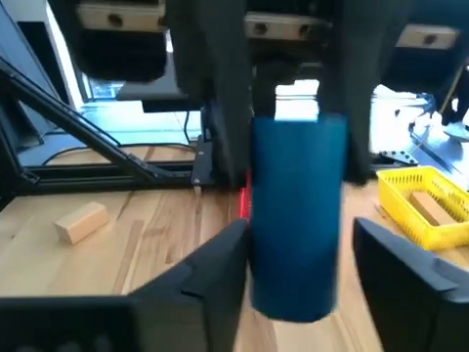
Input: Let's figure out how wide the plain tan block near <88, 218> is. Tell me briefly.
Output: The true width of the plain tan block near <88, 218> is 0.039 m.
